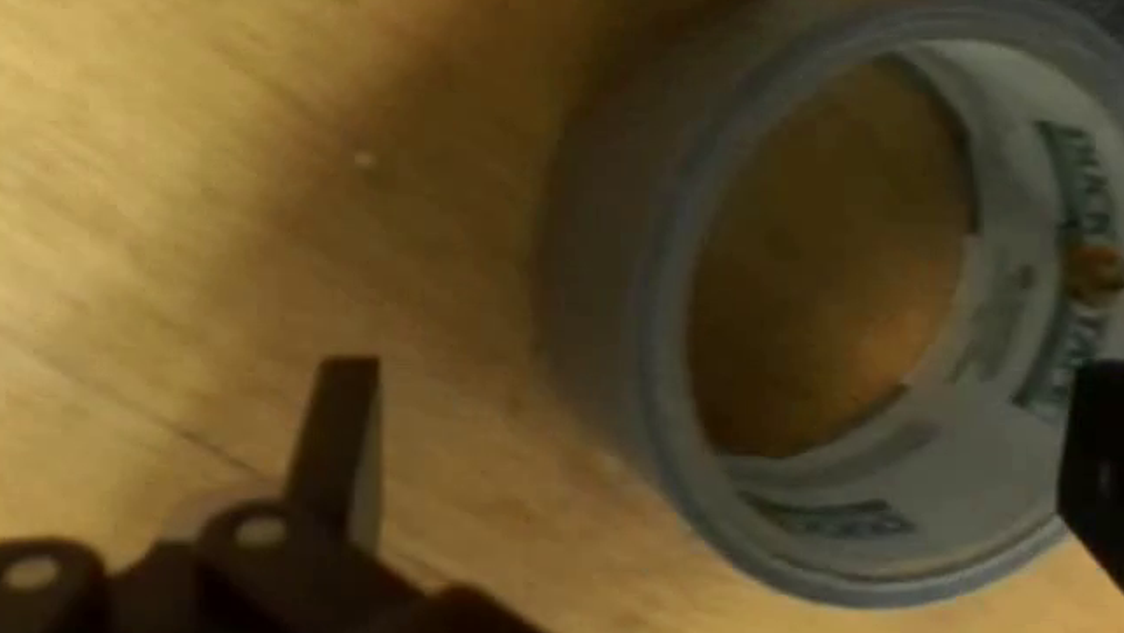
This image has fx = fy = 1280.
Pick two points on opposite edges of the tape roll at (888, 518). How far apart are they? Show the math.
Actual size: about 8.9 cm
Edge pixels: (659, 489), (1108, 40)
Apparent size = sqrt((1108 - 659)^2 + (489 - 40)^2) = 635 px
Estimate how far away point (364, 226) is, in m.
0.21
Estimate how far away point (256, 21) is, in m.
0.20
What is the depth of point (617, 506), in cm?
23.3
